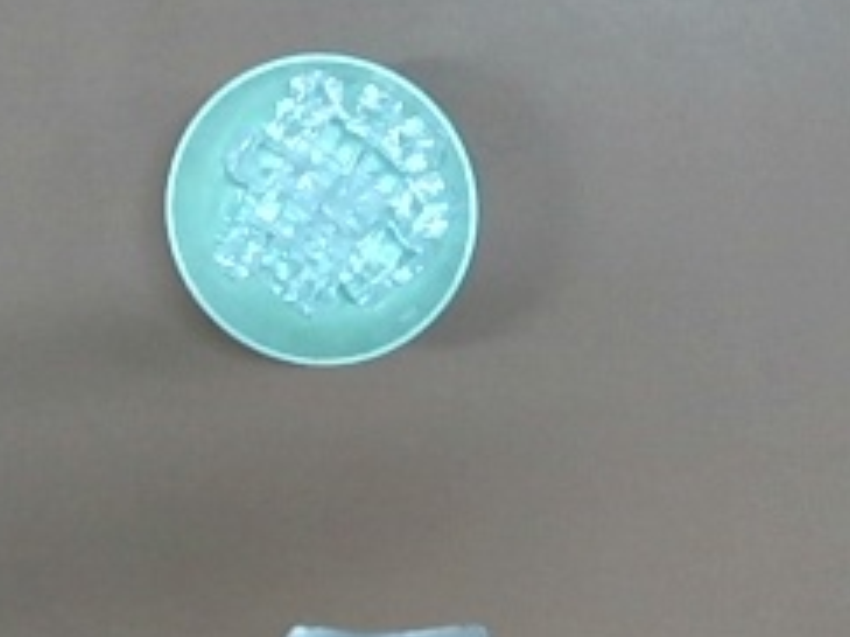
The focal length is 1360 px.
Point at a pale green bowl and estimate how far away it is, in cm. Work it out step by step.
Pixel: (337, 334)
Opposite edges: (211, 99), (431, 320)
Size in the image = sqrt((431 - 211)^2 + (320 - 99)^2) = 312 px
True size: about 13.4 cm
Depth = focal length * true size / size in the image = 1360 * 13.4 / 312 = 58.4 cm
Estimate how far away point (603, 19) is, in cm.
61.5
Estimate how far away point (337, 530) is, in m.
0.659
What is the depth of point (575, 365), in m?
0.643
